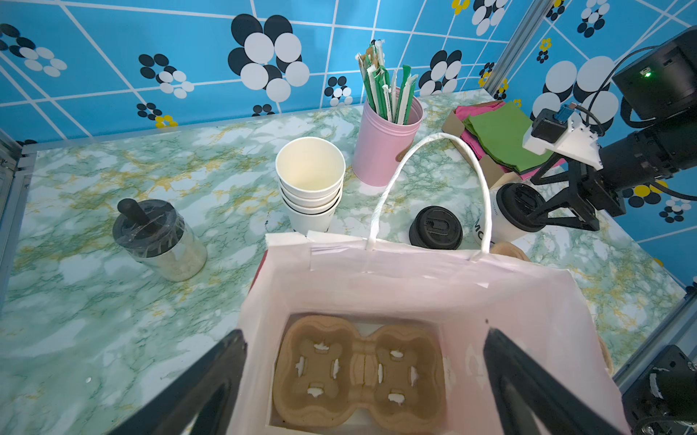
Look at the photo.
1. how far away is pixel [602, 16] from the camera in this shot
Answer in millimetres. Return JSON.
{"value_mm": 596}
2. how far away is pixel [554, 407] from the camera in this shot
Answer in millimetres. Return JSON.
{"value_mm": 62}
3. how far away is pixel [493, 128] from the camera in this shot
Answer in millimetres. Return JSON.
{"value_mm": 617}
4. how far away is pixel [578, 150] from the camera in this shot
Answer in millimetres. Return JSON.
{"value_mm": 318}
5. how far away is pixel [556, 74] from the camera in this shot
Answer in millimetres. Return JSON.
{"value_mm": 706}
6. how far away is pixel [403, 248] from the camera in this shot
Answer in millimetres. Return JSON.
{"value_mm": 170}
